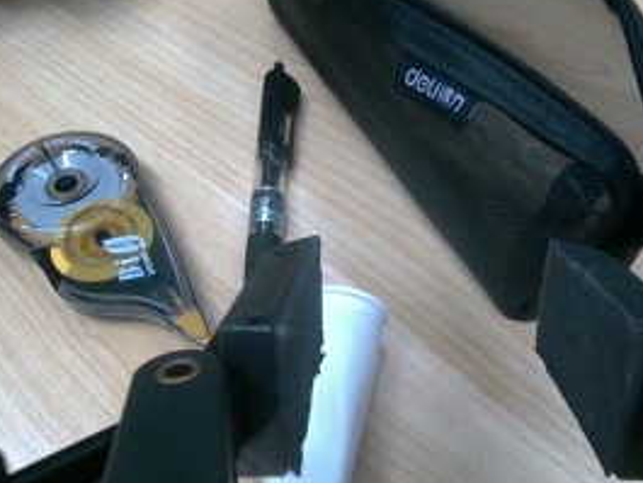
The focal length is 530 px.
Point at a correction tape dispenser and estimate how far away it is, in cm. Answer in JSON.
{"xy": [71, 209], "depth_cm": 16.9}
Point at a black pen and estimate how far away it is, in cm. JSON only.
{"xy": [280, 105], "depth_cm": 21.0}
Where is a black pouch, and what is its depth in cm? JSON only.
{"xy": [501, 71], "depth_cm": 13.0}
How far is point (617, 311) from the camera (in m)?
0.076
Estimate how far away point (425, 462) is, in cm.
14.5
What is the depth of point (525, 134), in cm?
12.9
